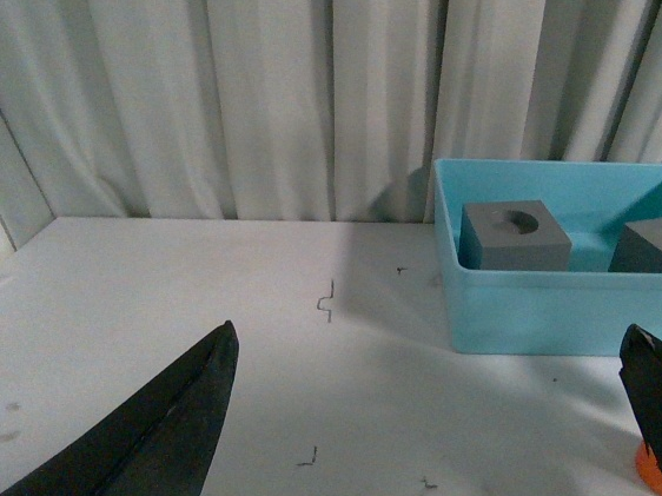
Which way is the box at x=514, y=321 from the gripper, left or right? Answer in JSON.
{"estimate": "right"}
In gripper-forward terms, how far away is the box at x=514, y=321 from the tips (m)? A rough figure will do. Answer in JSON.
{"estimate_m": 0.24}
